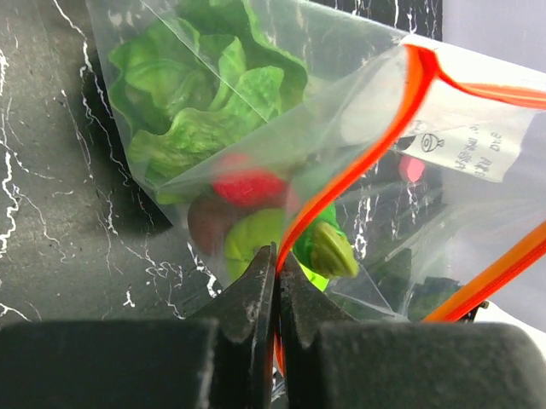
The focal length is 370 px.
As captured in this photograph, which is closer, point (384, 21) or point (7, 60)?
point (7, 60)

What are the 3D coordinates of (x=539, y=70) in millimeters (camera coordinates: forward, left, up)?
(560, -416, 210)

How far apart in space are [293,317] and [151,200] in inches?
9.91

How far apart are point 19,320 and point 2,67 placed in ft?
0.543

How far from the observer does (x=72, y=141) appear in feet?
0.849

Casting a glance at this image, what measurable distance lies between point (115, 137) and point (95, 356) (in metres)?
0.274

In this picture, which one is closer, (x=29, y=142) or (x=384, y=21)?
(x=29, y=142)

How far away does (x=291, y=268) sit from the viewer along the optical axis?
11.5 cm

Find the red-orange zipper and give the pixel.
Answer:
(359, 168)

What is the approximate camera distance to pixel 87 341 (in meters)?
0.033

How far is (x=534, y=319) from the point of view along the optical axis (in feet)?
2.277

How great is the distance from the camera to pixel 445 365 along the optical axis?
31mm

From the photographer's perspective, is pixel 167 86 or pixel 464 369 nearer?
pixel 464 369

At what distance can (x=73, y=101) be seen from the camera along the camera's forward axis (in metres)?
0.256

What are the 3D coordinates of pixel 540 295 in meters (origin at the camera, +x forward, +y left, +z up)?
(0.674, -0.505, -0.171)

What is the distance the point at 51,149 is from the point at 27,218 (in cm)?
4.9

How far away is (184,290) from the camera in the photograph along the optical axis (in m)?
0.340

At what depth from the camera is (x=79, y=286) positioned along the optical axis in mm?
277
